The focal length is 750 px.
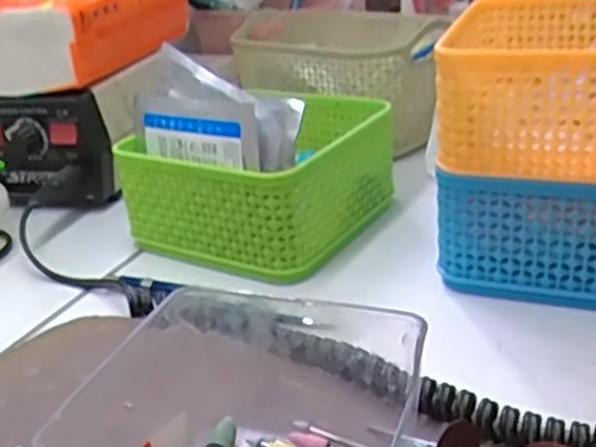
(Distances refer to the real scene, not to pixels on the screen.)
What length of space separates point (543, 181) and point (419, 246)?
0.11 m

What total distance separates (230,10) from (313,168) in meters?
0.38

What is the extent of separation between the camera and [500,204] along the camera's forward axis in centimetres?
35.1

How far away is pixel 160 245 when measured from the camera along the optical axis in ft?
1.45

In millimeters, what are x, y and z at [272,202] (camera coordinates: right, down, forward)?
(-13, -11, 383)

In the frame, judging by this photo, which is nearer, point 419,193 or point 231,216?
point 231,216

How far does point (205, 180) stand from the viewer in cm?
40.2

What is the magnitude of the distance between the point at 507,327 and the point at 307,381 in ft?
0.34

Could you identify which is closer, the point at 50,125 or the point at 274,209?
the point at 274,209

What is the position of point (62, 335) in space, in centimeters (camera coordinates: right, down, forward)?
(-11.8, 5.6, 37.2)

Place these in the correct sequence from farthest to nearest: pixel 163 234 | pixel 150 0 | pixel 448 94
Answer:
pixel 150 0
pixel 163 234
pixel 448 94

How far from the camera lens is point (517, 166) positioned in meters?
0.34

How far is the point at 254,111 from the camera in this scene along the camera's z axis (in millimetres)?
376

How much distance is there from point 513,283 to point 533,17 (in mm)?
158

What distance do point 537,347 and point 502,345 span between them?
15 millimetres

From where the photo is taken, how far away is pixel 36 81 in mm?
488

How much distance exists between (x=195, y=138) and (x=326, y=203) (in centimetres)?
8.0

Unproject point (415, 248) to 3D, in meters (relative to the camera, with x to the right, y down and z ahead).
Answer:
(0.067, 0.014, 0.439)

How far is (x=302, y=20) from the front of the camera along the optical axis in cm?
66.6

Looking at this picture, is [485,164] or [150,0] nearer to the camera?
[485,164]

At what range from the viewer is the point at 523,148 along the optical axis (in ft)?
1.10

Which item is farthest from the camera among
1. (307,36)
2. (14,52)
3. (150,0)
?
(307,36)

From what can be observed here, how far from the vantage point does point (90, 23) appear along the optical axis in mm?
479
